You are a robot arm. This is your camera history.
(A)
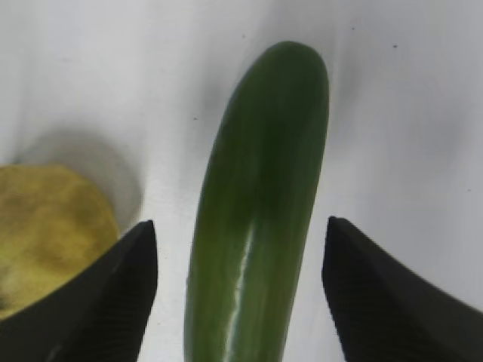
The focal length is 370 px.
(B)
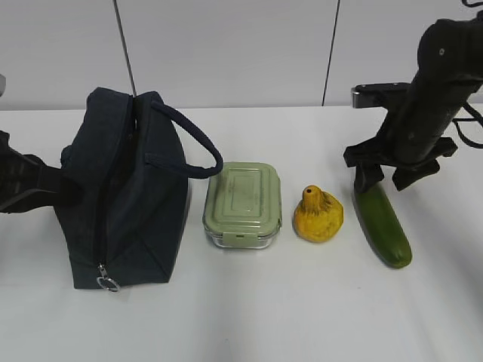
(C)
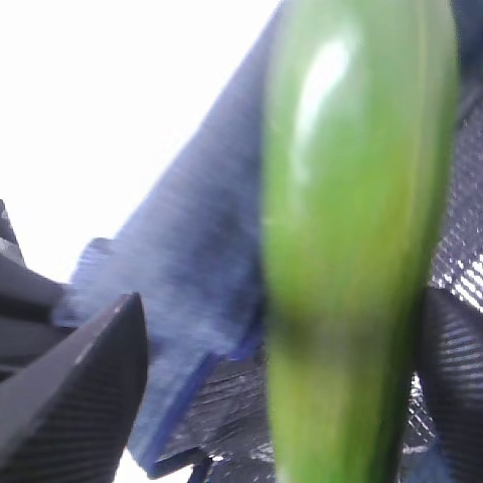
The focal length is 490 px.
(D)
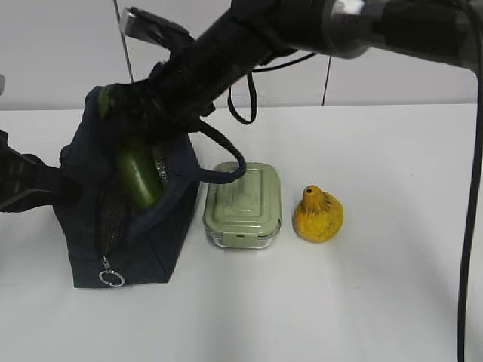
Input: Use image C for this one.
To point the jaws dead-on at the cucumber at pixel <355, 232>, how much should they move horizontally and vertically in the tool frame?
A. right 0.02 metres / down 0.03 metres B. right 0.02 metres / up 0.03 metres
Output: B.
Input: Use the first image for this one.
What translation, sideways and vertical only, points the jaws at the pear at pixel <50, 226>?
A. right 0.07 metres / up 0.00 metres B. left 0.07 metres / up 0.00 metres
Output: B.
